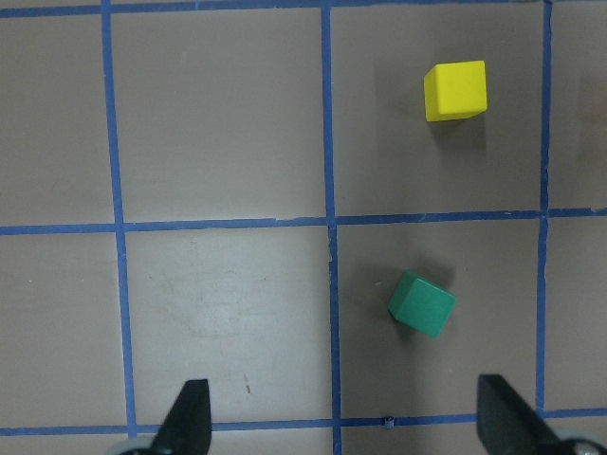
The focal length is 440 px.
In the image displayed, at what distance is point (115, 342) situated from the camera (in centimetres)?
50.5

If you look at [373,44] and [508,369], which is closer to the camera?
[373,44]

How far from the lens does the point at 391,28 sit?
0.480 meters

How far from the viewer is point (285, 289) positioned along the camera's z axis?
50.3 centimetres

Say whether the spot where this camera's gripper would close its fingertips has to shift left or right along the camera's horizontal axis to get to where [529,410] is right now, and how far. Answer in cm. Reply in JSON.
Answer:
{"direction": "right", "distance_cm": 4.9}

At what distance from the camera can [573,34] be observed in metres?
0.483

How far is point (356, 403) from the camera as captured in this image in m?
0.515

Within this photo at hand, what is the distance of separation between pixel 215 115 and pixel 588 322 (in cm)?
49.1

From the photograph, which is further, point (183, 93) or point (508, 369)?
point (508, 369)

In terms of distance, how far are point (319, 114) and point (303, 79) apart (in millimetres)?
42

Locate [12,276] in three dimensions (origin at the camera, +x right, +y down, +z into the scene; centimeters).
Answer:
(-33.6, 5.7, 49.8)

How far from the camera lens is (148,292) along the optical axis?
501mm

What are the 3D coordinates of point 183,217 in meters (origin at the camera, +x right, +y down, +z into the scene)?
(-0.140, -0.010, 0.495)

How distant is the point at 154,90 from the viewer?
483 mm

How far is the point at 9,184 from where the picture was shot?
48.9cm

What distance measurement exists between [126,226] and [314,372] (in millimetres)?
272

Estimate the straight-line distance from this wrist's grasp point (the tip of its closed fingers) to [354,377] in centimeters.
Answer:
37.4

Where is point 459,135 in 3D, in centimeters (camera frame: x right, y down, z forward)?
(17.0, -10.3, 49.1)

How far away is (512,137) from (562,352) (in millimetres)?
258

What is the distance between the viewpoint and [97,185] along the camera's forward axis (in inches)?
19.31

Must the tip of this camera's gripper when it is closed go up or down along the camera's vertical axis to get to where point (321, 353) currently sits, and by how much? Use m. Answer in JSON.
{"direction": "down", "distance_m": 0.088}

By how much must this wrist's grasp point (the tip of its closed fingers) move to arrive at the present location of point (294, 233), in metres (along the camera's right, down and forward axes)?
(-0.027, -0.051, 0.337)

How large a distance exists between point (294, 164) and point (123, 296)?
9.69 inches

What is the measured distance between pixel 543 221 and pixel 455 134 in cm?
14.3
